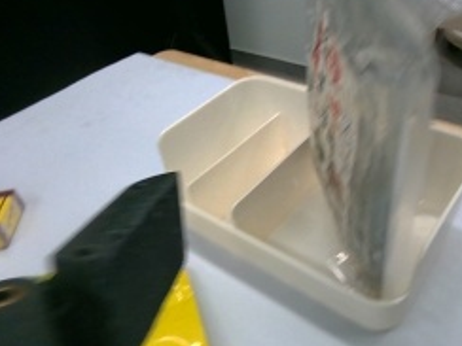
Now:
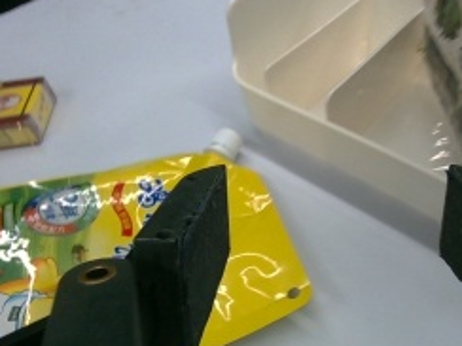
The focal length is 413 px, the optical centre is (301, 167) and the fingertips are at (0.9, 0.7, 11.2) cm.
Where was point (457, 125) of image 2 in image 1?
[336, 225]
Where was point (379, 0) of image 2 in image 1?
[289, 118]
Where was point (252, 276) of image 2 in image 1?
out of view
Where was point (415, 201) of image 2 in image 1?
[310, 291]
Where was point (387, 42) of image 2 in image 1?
[290, 154]
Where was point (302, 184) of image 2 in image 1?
[221, 275]
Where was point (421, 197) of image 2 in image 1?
[312, 289]
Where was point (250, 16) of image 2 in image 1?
[179, 142]
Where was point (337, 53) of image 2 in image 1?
[258, 161]
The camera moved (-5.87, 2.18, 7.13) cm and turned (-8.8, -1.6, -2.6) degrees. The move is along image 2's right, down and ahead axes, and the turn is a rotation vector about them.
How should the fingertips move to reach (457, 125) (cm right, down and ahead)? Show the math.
Match in image 1: (336, 225)
Lens distortion: small
With the camera's turn undone = (336, 225) rotated by (8.8, 1.6, 2.6) degrees = (346, 163)
Parallax in x = 346 - 457 = -111 px
Pixels from centre = 346 - 301 = 45 px
Depth = (focal length * move right - pixels from centre * move ahead) / parallax = (413 * (-5.87) - 45 * 7.13) / (-111) = (-2424.31 - 320.85) / (-111) = -2745.16 / (-111) = 24.7 cm
Right of the camera = (x - centre x) * depth / focal length = (457 - 301) * 24.7 / 413 = 9.3 cm
Down from the camera = (y - centre y) * depth / focal length = (125 - 167) * 24.7 / 413 = -2.5 cm
Offset = (right, down, depth) - fingertips = (9.3, -2.5, 24.7) - (0.9, 0.7, 11.2) = (8.4, -3.2, 13.5) cm
Would the fingertips close on that exact spot? no
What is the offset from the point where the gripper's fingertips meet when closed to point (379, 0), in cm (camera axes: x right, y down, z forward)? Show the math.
Match in image 1: (289, 118)
Lens distortion: small
With the camera's turn undone = (289, 118) rotated by (8.8, 1.6, 2.6) degrees = (304, 52)
Parallax in x = 304 - 379 = -75 px
Pixels from centre = 304 - 301 = 3 px
Depth = (focal length * move right - pixels from centre * move ahead) / parallax = (413 * (-5.87) - 3 * 7.13) / (-75) = (-2424.31 - 21.39) / (-75) = -2445.7 / (-75) = 32.6 cm
Right of the camera = (x - centre x) * depth / focal length = (379 - 301) * 32.6 / 413 = 6.2 cm
Down from the camera = (y - centre y) * depth / focal length = (0 - 167) * 32.6 / 413 = -13.2 cm
Offset = (right, down, depth) - fingertips = (6.2, -13.2, 32.6) - (0.9, 0.7, 11.2) = (5.3, -13.9, 21.4) cm
Would the fingertips close on that exact spot? no
